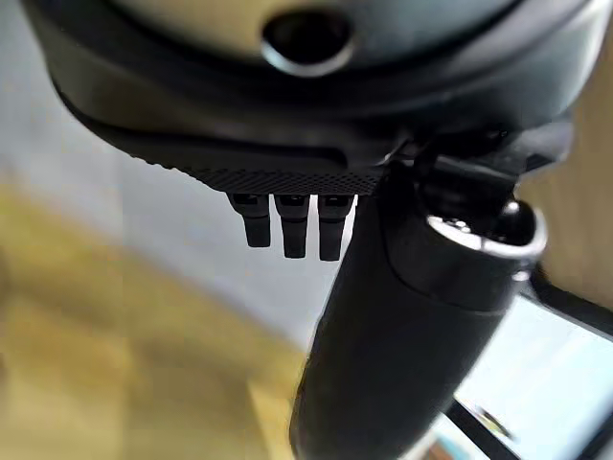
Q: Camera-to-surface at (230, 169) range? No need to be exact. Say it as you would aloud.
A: Six centimetres
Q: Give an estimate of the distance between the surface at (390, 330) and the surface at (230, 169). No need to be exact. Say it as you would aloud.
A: Five centimetres
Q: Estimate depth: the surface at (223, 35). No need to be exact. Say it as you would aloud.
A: Four centimetres
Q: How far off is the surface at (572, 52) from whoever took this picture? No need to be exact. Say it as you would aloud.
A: Four centimetres
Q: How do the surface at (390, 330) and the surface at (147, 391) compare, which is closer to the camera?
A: The surface at (390, 330)
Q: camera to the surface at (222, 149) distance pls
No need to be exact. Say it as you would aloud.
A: Six centimetres
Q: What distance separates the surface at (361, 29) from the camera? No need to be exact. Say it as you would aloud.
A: Four centimetres
